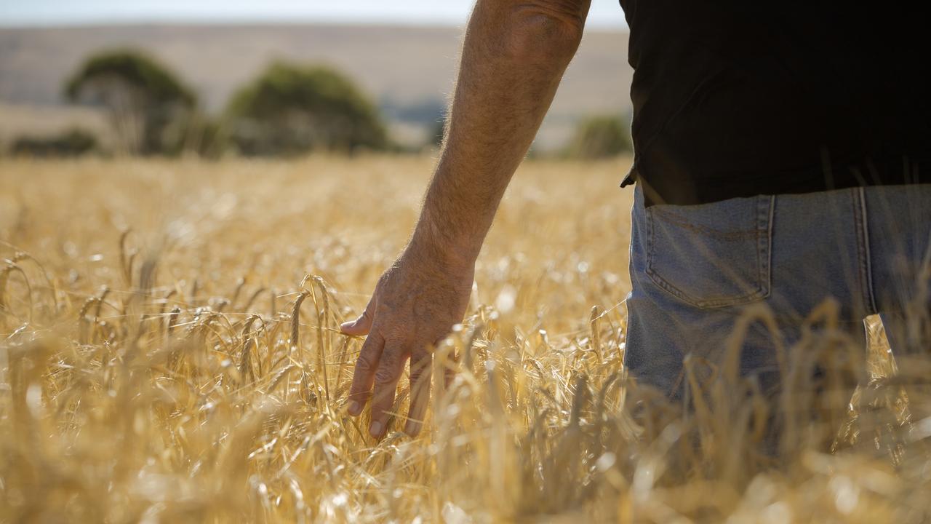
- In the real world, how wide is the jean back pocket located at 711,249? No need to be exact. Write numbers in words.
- One hundred thirty-five millimetres.
